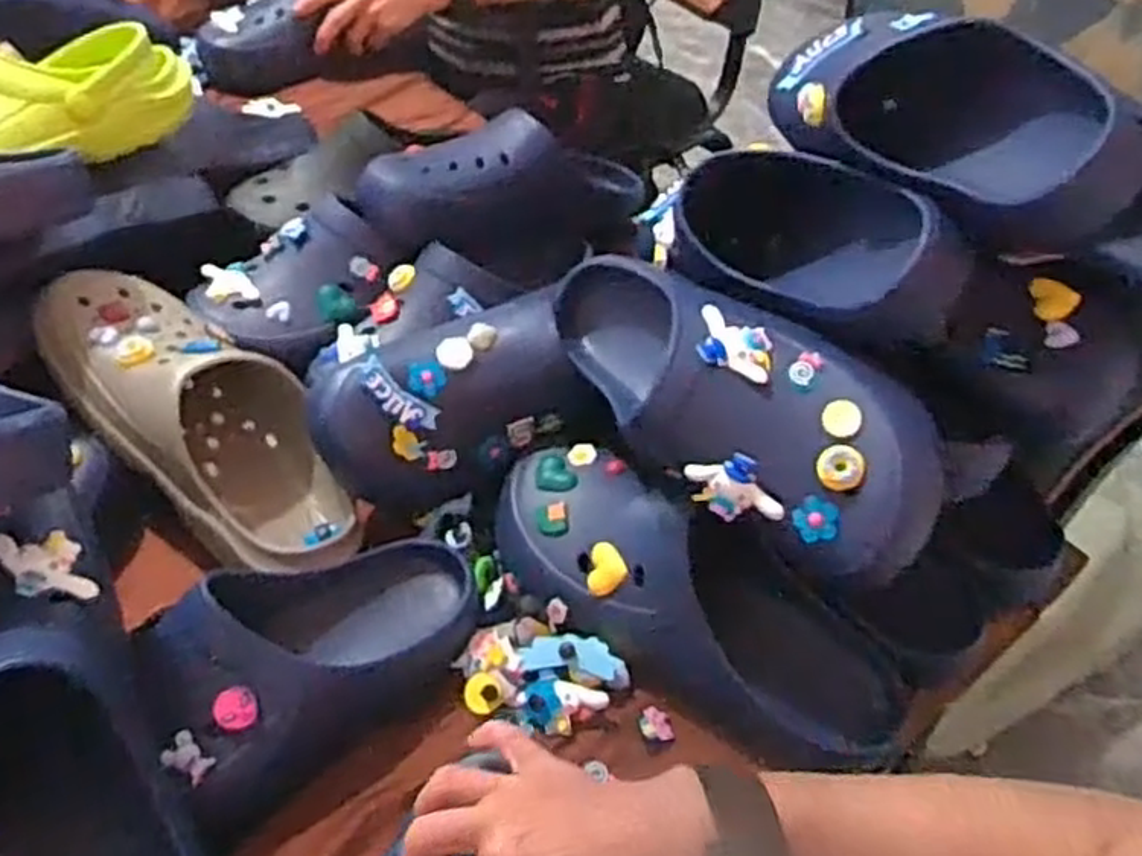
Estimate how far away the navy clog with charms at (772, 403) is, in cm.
60.3
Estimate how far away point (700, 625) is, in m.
0.588
